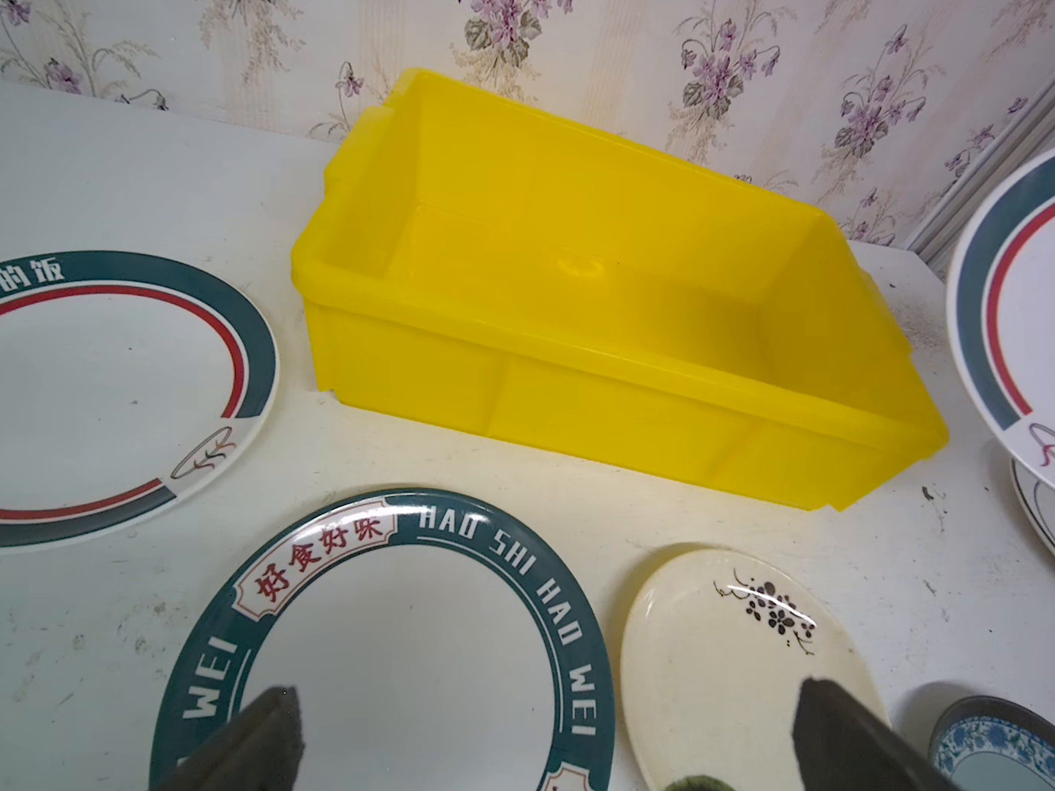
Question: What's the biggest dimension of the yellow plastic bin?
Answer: Lengthwise, the yellow plastic bin comes in at around 14.2 inches.

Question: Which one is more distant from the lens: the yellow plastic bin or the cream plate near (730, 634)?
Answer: Depth comparison of the yellow plastic bin and the cream plate near (730, 634): the farther is the yellow plastic bin.

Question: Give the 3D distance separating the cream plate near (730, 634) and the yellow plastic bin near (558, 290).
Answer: The estimated distance from the yellow plastic bin near (558, 290) to the cream plate near (730, 634) is 10.7 inches.

